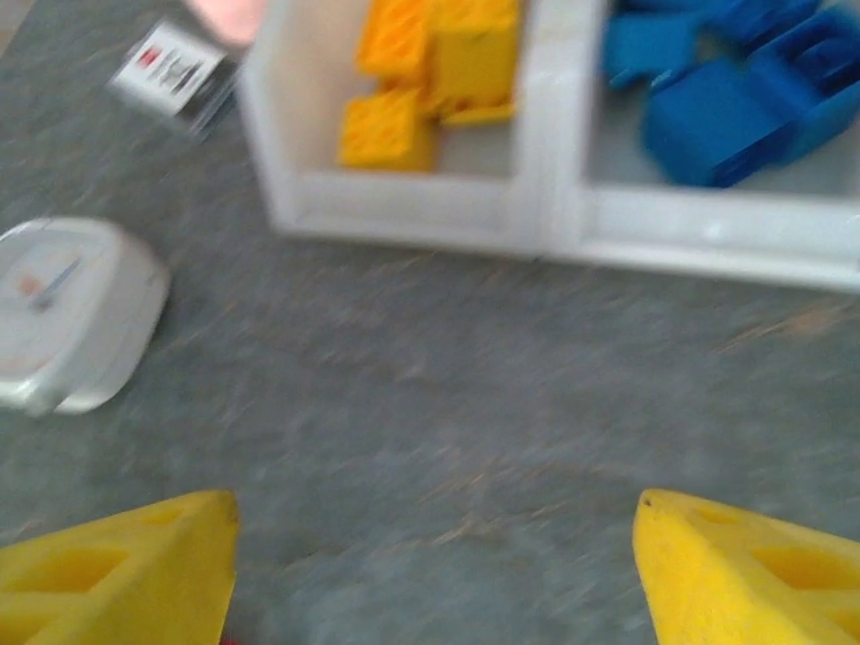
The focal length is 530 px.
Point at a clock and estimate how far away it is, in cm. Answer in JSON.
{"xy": [85, 288], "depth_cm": 24.9}
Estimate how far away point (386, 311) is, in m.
0.245
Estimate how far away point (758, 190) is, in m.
0.213
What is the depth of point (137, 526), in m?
0.076
